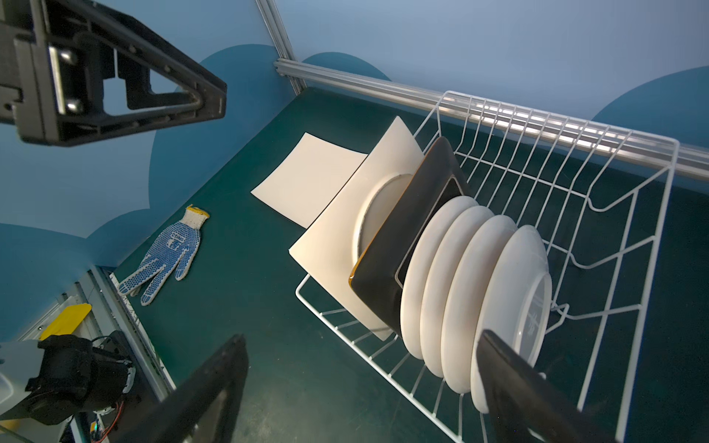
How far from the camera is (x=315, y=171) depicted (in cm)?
60.2

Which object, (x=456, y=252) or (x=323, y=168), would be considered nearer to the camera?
(x=456, y=252)

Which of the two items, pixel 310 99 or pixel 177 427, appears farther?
pixel 310 99

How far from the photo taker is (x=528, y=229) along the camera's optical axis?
10.64 inches

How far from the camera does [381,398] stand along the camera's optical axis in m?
0.35

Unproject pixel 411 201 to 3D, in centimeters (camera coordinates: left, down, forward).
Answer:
(-5.8, -0.2, 26.3)

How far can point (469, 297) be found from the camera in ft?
0.76

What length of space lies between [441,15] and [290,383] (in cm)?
65.1

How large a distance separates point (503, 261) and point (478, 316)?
5.3 centimetres

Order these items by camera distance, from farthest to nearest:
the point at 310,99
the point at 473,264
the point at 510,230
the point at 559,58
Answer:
the point at 310,99
the point at 559,58
the point at 510,230
the point at 473,264

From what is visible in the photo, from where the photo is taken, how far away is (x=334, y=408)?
0.35m

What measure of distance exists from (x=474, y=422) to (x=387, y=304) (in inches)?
8.17

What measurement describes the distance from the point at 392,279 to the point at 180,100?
21.6 centimetres

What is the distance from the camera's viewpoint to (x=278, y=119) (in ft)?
2.52

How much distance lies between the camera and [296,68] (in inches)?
29.54

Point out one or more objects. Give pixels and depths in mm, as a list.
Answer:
- black square plate (403, 237): 255 mm

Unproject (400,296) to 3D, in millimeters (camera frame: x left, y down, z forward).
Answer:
(-47, 92, 260)

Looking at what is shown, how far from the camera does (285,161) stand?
64.9cm
